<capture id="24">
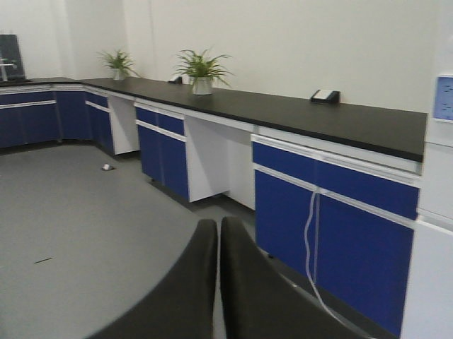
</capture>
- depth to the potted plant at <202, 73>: 250cm
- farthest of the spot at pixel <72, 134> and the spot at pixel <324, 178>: the spot at pixel <72, 134>
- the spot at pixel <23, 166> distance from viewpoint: 347cm
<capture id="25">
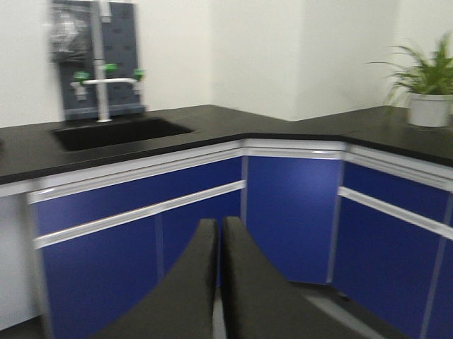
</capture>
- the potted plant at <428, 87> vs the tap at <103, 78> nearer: the potted plant
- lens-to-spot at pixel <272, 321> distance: 6cm
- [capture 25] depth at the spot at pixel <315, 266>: 151cm
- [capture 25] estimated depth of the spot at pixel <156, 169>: 123cm
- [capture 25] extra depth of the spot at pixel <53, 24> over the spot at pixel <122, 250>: 30cm
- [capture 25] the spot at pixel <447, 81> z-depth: 137cm
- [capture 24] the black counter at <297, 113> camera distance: 172cm
